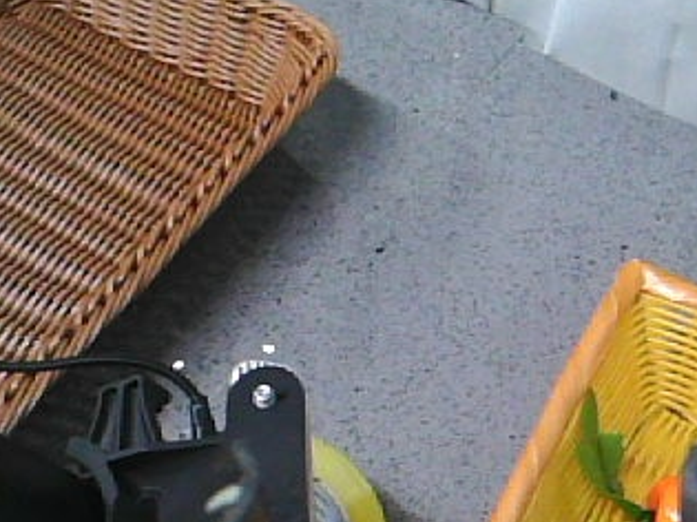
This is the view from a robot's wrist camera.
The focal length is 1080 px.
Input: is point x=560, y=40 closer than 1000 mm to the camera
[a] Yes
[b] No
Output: [a]
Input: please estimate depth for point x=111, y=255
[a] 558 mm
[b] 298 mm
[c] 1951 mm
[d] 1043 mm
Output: [a]
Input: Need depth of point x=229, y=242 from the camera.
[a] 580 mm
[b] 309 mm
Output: [a]
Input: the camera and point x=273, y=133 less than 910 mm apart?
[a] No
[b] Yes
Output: [b]
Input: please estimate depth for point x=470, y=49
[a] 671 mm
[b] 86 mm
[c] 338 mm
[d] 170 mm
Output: [a]
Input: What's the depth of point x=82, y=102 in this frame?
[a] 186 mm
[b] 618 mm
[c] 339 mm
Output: [b]
